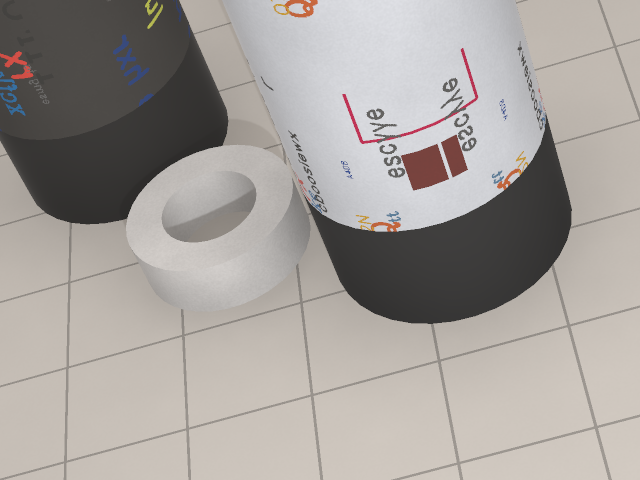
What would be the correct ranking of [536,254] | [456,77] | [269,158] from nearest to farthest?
[456,77]
[536,254]
[269,158]

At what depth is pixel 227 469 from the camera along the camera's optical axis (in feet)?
1.670

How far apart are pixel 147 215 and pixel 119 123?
0.032m

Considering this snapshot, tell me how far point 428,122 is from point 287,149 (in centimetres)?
5.0

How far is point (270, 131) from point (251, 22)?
0.152 m

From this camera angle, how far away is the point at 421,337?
1.716 feet

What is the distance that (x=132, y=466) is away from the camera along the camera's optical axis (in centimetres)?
52.1

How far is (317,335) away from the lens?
1.759ft

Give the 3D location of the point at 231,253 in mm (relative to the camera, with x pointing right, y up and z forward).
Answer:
(-27, -4, 544)

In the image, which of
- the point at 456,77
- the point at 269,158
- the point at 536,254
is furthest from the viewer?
the point at 269,158

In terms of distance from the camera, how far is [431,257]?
50.5 cm

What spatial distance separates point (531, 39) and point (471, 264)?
12.6 cm

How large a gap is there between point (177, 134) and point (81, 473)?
0.126 meters

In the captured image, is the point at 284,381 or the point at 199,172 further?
the point at 199,172

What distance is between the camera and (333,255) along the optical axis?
20.92 inches

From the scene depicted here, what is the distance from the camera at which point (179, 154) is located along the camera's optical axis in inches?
23.42

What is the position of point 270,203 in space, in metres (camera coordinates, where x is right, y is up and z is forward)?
(-0.016, 0.011, 0.555)

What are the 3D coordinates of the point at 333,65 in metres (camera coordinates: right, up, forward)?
(0.003, 0.045, 0.457)

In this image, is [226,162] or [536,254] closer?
[536,254]

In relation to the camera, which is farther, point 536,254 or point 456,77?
point 536,254

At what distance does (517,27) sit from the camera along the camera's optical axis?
1.595 ft

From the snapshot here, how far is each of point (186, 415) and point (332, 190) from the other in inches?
3.37

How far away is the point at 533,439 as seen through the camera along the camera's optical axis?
1.589 feet
